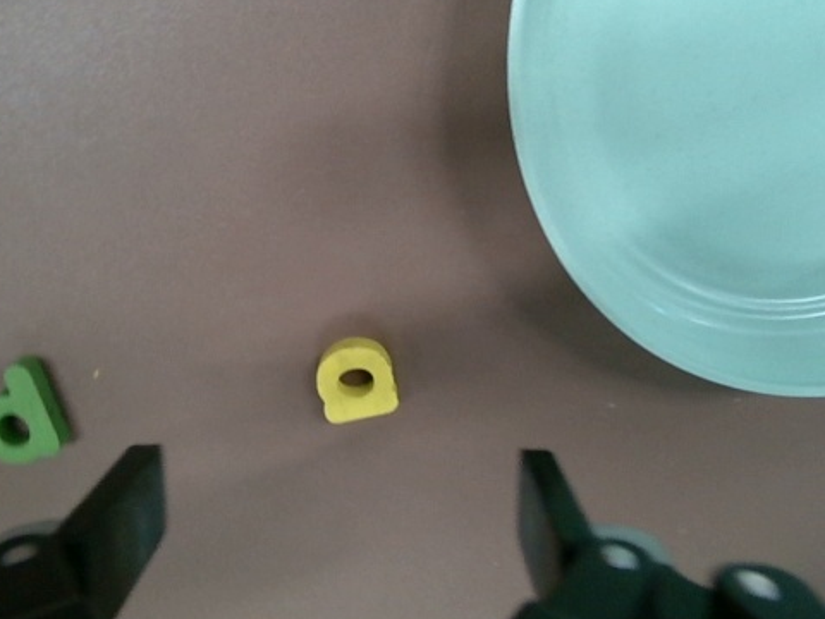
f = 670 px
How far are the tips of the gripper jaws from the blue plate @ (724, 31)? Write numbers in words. sixteen centimetres
